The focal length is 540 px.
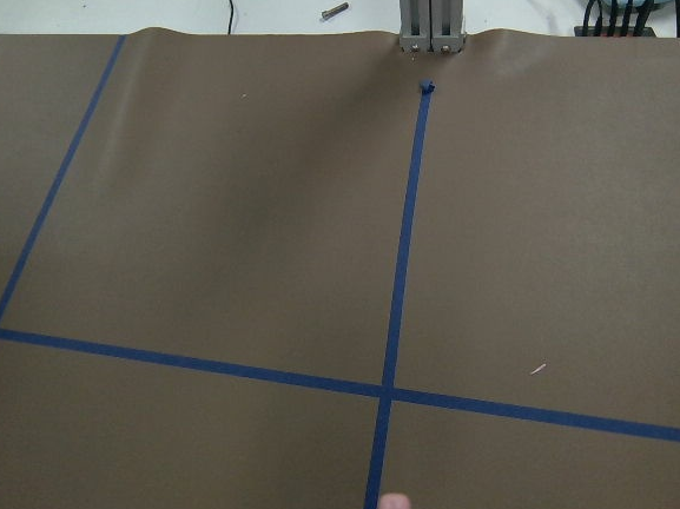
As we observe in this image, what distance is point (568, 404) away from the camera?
1.406 ft

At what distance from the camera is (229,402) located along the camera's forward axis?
47.6cm

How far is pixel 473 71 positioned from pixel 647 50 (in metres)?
0.177

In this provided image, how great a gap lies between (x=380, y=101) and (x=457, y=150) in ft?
0.345

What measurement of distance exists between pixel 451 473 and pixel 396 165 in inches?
11.43

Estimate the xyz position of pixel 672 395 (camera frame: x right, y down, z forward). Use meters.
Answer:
(0.256, 0.109, 0.418)

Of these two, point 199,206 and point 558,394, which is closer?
point 558,394

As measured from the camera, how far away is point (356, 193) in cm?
54.4

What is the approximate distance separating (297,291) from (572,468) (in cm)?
26.8

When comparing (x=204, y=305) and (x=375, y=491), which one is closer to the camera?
(x=375, y=491)

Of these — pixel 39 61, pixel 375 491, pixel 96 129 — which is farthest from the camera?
pixel 39 61

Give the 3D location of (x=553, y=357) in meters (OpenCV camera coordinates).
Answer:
(0.175, 0.084, 0.445)

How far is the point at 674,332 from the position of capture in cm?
43.7

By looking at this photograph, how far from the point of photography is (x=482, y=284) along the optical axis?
482mm

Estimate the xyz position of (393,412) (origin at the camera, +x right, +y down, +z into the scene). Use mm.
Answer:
(44, 131, 449)

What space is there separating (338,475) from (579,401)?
0.653 feet

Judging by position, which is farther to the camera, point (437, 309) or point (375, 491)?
point (437, 309)

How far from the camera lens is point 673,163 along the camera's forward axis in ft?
1.635

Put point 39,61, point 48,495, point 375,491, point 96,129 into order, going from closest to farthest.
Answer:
point 375,491, point 48,495, point 96,129, point 39,61

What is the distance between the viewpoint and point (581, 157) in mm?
517

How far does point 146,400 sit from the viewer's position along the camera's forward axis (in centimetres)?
49.1

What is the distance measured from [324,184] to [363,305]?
0.138 m

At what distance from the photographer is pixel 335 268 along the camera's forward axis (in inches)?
20.20
